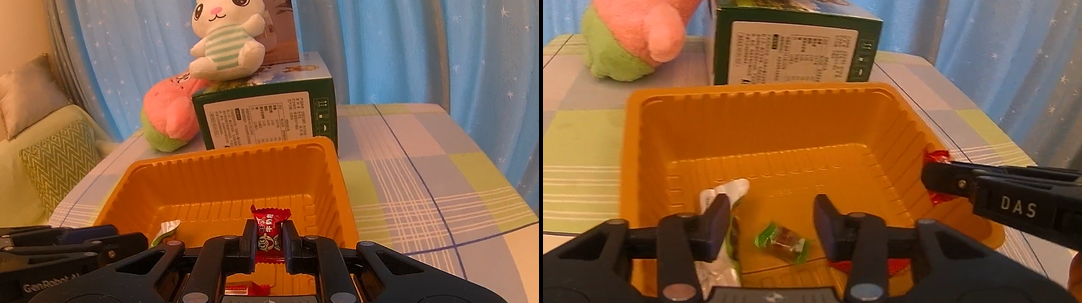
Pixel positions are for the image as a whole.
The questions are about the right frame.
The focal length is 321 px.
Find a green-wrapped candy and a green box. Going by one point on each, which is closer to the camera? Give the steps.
Green-wrapped candy: pixel (782, 240), depth ≈ 22.6 cm
Green box: pixel (794, 45), depth ≈ 35.7 cm
Compare the depths: 22.6 < 35.7
Answer: green-wrapped candy
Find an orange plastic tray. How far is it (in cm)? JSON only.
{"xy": [765, 118], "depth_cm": 30.1}
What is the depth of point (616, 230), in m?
0.09
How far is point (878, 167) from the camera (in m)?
0.33
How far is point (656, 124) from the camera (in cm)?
26.4
